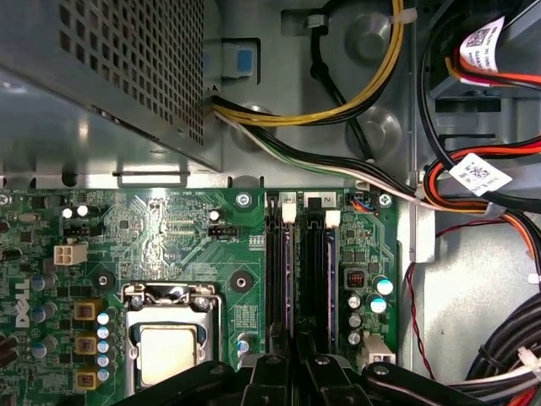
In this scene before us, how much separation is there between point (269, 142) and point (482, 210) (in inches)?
3.96

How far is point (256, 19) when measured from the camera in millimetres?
186

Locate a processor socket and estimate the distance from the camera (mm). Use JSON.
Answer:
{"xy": [170, 347], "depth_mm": 172}

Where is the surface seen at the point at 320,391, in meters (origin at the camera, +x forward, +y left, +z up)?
(0.084, -0.013, -0.047)

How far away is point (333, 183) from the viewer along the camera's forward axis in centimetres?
17.7

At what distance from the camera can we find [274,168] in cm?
18.4

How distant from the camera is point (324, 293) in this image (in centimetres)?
15.8

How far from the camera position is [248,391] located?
8.2 cm

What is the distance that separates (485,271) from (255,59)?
0.17m

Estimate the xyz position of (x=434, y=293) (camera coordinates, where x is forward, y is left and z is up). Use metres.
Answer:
(0.180, -0.090, -0.046)

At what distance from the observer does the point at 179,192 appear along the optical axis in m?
0.18

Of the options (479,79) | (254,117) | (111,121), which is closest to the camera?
(111,121)

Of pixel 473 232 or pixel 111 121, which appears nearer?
pixel 111 121

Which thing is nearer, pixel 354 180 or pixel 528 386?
pixel 528 386

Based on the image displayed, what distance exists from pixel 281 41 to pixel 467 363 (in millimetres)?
206

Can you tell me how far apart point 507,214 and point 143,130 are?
148 millimetres

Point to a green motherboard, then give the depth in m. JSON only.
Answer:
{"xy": [187, 229], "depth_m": 0.177}

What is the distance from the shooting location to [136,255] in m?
0.18

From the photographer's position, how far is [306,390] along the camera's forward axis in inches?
3.86
